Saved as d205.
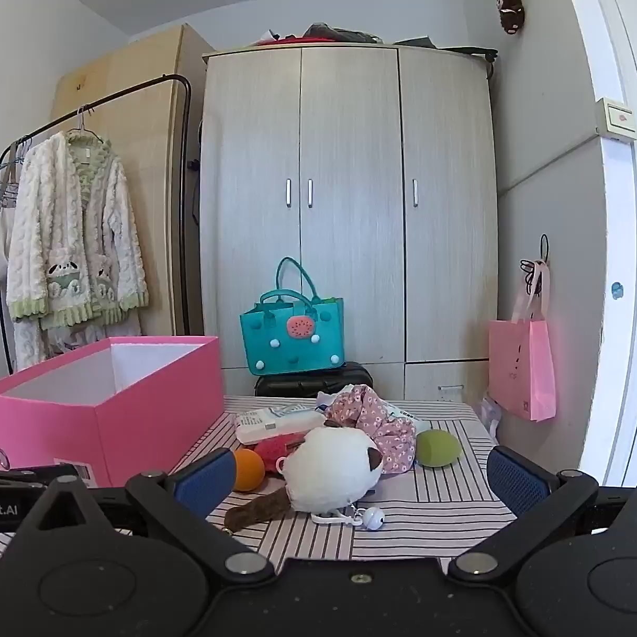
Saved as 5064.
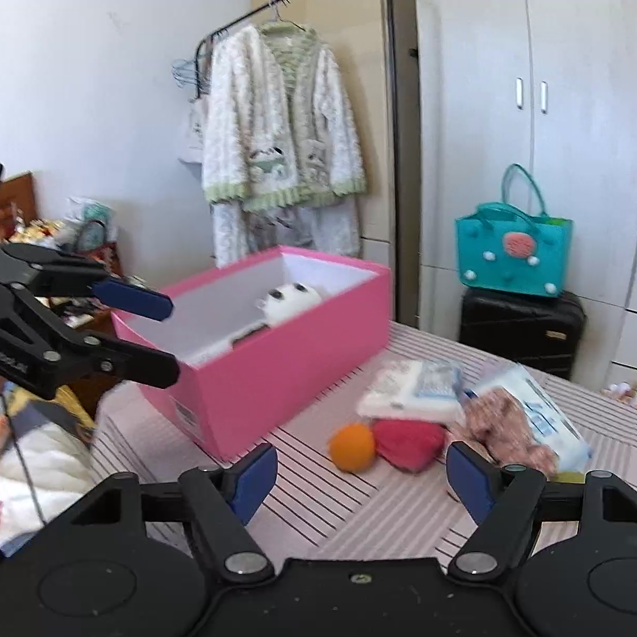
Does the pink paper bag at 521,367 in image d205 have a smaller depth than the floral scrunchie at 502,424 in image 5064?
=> No
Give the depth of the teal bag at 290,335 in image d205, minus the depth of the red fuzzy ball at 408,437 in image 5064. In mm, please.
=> 806 millimeters
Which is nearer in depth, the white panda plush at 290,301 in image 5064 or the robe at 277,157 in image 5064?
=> The white panda plush
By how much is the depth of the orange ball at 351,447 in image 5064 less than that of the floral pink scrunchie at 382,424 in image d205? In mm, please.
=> 59 millimeters
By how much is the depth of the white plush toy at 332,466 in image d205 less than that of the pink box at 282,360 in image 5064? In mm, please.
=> 73 millimeters
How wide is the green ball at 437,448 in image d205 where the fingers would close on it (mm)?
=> 48 millimeters
